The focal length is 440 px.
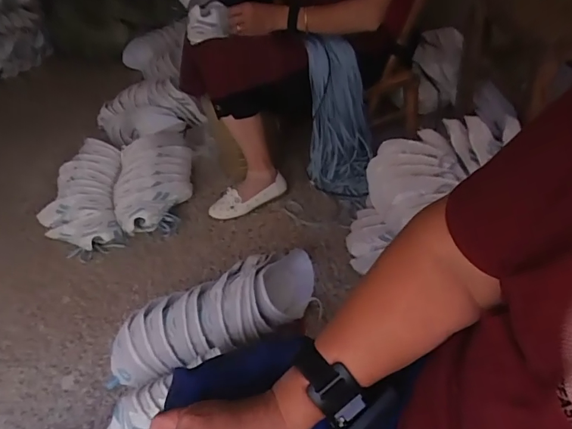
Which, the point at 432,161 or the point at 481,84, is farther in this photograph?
the point at 481,84

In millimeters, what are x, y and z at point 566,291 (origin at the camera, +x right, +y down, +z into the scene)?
(144, 40, 225)

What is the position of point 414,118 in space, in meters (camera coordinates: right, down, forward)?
(0.381, -0.283, 1.293)

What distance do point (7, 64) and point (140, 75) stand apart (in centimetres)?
87.7

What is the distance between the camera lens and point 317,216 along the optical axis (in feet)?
3.961

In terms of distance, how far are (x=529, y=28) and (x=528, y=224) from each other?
1.033 metres

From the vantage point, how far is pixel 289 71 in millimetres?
1116

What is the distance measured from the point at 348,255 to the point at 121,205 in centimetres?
62.8

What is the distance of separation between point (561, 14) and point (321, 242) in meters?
0.787

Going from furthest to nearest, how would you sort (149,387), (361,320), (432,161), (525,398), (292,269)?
(292,269) > (432,161) > (149,387) > (361,320) > (525,398)

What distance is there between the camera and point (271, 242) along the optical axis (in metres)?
1.160

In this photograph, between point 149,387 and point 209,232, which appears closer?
point 149,387

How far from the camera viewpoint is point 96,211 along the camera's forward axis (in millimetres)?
1208

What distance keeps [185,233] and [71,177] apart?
1.304 ft

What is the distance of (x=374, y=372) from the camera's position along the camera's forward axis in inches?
13.81

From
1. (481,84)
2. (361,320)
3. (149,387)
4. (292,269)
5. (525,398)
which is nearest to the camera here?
(525,398)

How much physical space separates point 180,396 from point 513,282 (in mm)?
331

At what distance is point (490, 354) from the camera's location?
30.3cm

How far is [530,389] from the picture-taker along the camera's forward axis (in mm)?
250

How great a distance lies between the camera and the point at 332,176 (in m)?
1.249

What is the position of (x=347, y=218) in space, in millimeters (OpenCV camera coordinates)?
(166, 10, 1180)

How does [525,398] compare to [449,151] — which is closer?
[525,398]

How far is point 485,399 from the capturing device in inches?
11.37
